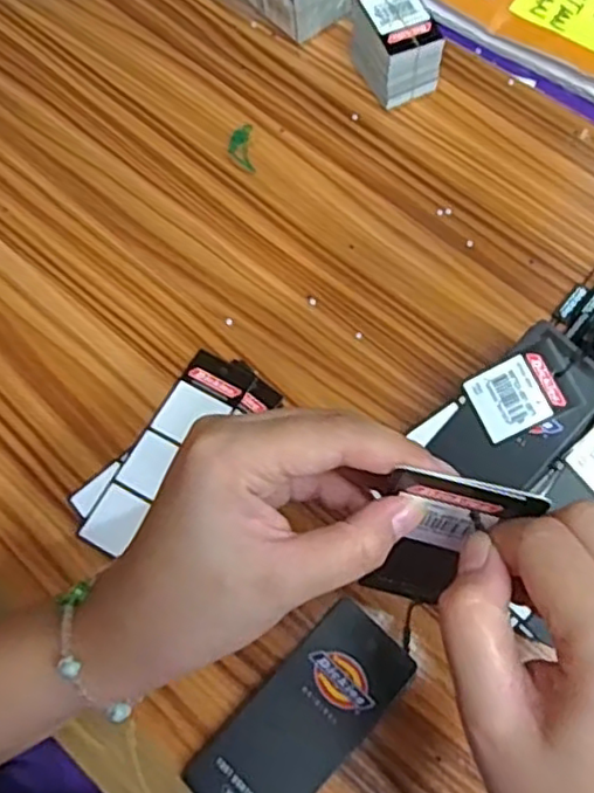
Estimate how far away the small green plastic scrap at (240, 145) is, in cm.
47.4
